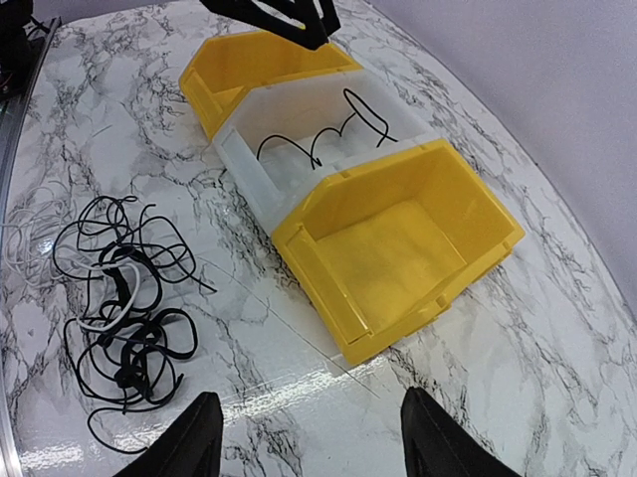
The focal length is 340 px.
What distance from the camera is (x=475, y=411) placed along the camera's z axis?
0.245 m

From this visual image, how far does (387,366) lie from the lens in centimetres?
25.8

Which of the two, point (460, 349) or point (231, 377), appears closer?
point (231, 377)

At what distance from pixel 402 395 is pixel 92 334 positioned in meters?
0.251

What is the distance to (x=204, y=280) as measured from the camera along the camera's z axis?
0.270 m

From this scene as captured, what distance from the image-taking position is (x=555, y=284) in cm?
33.5

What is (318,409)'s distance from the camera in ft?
0.758

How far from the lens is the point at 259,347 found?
0.249m

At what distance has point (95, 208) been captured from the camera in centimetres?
28.5

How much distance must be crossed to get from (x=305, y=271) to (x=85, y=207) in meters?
0.223

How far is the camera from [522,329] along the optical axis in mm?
296

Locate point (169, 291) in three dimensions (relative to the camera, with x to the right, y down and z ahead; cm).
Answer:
(-11.3, 4.5, 25.9)

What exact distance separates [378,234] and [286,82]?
16.9cm

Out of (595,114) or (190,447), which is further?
(595,114)

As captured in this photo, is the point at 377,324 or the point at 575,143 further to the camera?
the point at 575,143

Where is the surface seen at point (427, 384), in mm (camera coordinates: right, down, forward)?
(97, 122, 254)

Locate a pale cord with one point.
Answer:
[105,328]

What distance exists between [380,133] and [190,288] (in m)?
0.250
